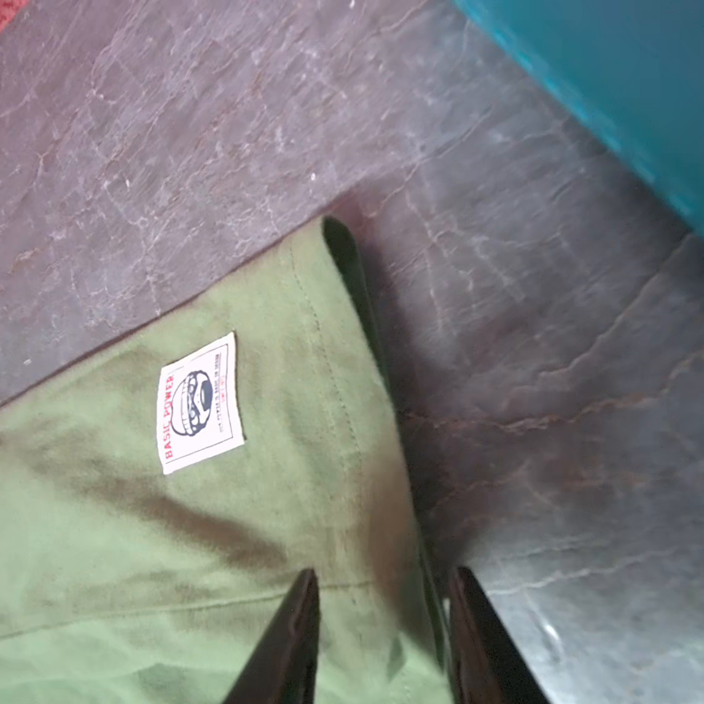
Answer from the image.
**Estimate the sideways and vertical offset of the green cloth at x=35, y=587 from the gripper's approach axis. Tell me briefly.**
Shift 5.9 inches to the left and 3.1 inches down.

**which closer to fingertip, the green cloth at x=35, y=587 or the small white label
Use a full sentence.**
Of the green cloth and the small white label, the manipulator's fingertips sit nearer to the small white label.

